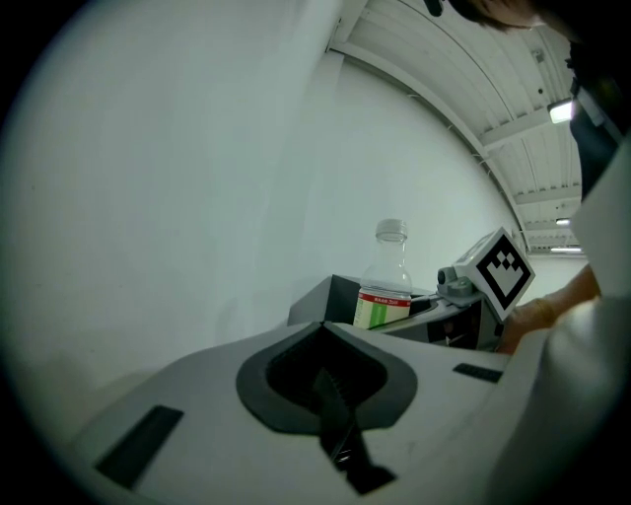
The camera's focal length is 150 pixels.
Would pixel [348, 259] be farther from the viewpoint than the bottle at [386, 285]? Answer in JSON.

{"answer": true}

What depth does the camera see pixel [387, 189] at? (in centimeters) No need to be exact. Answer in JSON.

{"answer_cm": 75}

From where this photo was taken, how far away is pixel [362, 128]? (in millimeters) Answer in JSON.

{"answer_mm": 712}

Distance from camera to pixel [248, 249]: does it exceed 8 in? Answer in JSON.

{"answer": true}

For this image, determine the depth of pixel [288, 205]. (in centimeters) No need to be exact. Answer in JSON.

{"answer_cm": 55}

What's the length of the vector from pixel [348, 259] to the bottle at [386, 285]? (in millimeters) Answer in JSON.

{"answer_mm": 536}

